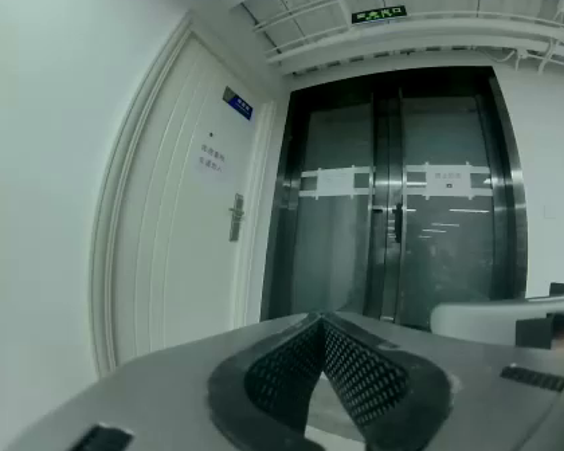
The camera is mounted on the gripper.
door lock pixel: <235, 218>
depth of point <372, 228>: 1.4 m
point <277, 287> depth (from camera): 1.8 m
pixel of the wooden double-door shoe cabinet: not in this picture
